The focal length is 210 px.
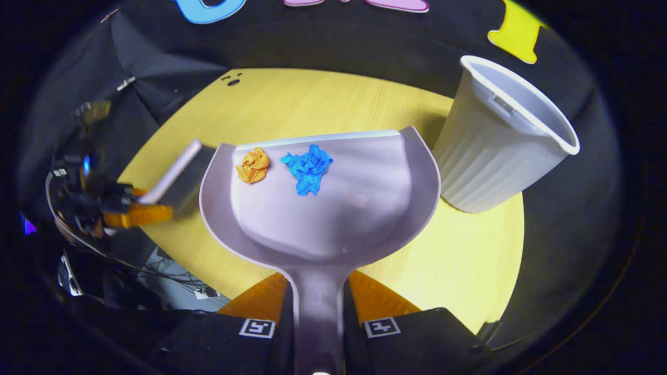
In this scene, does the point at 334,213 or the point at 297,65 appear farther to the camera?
the point at 297,65

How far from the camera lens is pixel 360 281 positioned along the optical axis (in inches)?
4.62

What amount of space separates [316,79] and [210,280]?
46.2cm

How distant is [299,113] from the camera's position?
32.7 cm

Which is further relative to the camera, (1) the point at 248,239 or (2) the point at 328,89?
(2) the point at 328,89

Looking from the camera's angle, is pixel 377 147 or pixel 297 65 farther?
pixel 297 65

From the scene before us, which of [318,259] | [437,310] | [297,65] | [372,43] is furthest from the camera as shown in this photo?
[297,65]

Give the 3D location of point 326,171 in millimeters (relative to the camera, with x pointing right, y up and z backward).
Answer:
(-6, 17, -192)

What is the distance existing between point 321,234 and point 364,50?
0.39m

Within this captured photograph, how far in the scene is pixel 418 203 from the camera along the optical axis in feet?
0.52

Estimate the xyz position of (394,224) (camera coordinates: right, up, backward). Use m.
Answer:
(0.053, -0.036, -0.166)

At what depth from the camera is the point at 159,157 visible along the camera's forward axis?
0.30 m

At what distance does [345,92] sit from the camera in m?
0.35

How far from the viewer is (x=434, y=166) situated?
0.15 m

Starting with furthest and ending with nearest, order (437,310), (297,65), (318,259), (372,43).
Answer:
(297,65) > (372,43) > (318,259) > (437,310)

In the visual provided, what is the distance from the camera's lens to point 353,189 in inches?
7.27

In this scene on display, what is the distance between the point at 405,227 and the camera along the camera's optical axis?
0.15m

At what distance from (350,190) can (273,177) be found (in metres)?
0.08

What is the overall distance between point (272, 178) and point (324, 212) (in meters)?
0.07

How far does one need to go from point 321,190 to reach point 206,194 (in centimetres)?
10.5

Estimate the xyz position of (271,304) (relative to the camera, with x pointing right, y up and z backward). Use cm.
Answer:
(-3.2, -7.3, -8.9)

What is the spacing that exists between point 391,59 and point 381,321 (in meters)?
0.44

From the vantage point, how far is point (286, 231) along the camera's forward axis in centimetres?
17.0
